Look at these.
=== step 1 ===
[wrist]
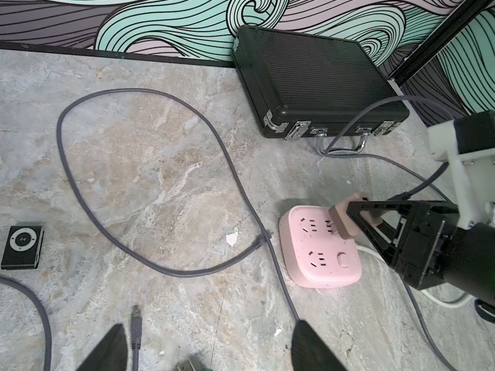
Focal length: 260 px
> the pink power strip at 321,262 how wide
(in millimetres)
around 94 millimetres
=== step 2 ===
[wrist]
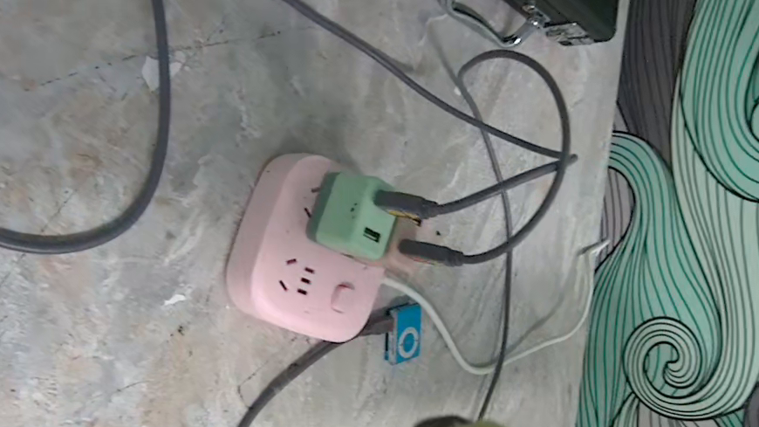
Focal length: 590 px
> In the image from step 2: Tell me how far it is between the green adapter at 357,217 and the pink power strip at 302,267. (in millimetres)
around 53 millimetres
